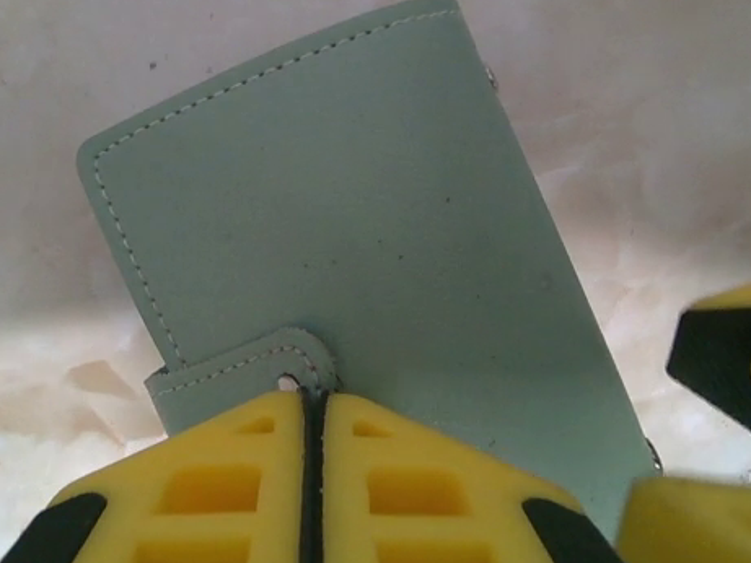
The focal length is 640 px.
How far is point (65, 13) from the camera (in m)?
0.139
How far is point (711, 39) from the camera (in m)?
0.165
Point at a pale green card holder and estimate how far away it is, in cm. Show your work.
Location: (324, 218)
Endpoints: (160, 412), (559, 240)
Size in pixels = √((559 − 160)² + (412 − 240)²) = 434 px
Real size ≈ 7.1 cm
Distance from the camera = focal length × real size / size in pixels = 640 × 7.1 / 434 = 10.5 cm
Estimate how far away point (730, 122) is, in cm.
16.7
